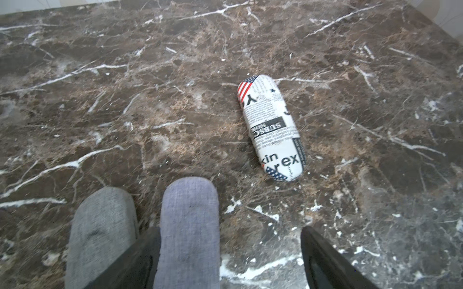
**Question:** If the darker grey case seen at (100, 235) must end up exactly halfway across the photo, which way does it travel, left or right?
**Answer:** right

**Question:** If the camera turned away from the darker grey case seen at (100, 235) by mistake, from which edge of the view would the darker grey case seen at (100, 235) leave, left or right?
**Answer:** left

